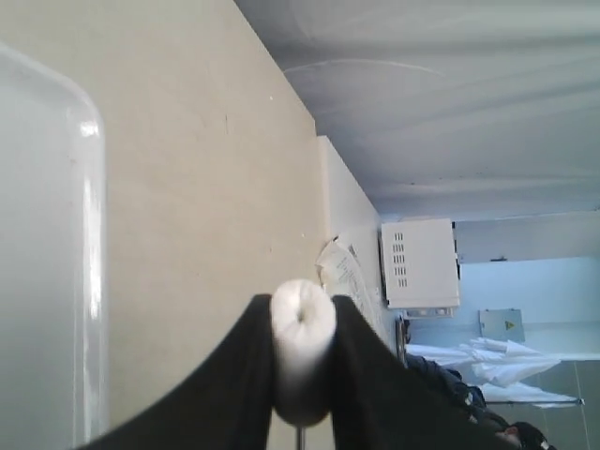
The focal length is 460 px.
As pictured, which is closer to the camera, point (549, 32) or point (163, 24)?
point (163, 24)

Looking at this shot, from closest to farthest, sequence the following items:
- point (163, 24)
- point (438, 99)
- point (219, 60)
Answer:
point (163, 24)
point (219, 60)
point (438, 99)

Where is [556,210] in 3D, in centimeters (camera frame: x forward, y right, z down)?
(218.6, 121.0, 3.1)

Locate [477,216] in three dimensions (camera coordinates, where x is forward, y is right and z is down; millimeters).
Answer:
(2286, 883, 61)

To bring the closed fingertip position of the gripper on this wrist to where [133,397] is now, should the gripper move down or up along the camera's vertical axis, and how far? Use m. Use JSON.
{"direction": "down", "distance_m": 0.101}

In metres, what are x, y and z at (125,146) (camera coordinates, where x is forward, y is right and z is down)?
(0.347, -0.129, -0.043)

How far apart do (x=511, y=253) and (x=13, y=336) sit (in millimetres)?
4242

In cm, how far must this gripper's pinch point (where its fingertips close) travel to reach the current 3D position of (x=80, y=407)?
21.4

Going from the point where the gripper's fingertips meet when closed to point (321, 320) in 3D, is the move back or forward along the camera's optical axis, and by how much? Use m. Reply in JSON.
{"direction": "back", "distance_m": 0.021}

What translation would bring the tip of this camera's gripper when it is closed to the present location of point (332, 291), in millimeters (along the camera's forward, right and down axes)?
(711, 59, 125)

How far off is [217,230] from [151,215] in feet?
0.369

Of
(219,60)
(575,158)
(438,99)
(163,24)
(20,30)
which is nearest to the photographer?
(20,30)

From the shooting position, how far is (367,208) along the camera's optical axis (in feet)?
4.777

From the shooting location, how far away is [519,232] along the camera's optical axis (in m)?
3.815

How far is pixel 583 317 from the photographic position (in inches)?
179.40

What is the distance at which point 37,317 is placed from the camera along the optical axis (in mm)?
251

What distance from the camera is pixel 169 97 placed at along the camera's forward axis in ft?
1.369

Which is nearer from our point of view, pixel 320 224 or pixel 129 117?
pixel 129 117

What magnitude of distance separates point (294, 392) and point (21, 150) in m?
0.229

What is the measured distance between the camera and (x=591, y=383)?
414.9cm

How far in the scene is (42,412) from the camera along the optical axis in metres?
0.246

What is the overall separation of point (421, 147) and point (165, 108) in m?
1.112

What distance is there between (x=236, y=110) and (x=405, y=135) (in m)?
0.835

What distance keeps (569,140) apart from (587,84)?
0.353 metres

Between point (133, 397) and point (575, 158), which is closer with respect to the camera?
point (133, 397)

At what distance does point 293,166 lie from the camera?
77.4cm

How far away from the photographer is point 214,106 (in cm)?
50.6
